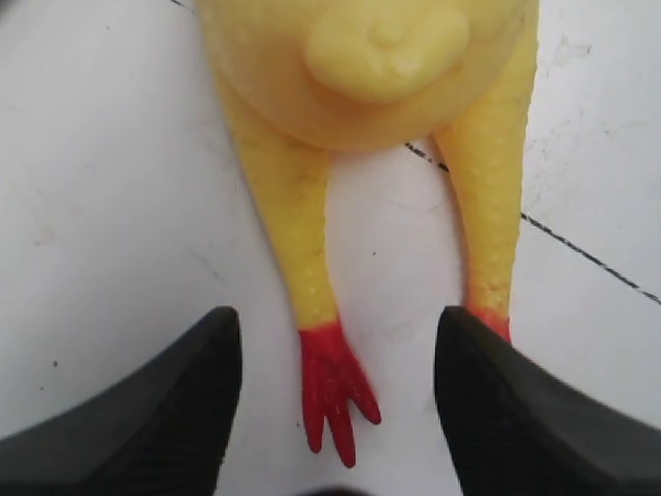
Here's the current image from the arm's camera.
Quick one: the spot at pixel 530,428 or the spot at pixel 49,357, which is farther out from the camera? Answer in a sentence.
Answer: It's the spot at pixel 49,357.
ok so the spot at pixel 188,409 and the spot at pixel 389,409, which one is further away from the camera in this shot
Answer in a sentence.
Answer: It's the spot at pixel 389,409.
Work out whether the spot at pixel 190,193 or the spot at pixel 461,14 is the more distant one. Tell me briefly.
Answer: Farther: the spot at pixel 190,193
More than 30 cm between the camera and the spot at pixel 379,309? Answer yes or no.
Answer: no
